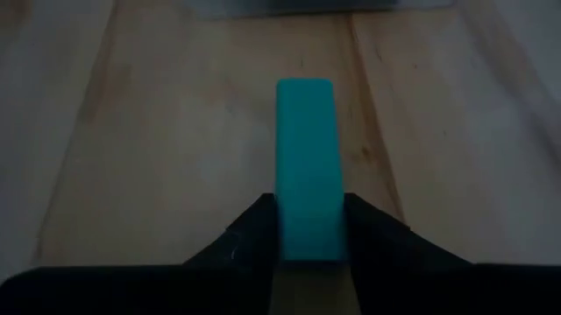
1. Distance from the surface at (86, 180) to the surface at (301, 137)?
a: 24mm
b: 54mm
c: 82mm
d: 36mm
c: 82mm
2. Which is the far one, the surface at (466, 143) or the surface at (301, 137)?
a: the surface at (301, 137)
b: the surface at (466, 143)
b: the surface at (466, 143)
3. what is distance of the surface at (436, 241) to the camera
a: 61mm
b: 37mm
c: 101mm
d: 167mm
c: 101mm
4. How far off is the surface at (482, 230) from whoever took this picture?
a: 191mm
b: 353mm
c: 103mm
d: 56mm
c: 103mm
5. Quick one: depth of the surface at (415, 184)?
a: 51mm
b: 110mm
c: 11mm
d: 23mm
b: 110mm
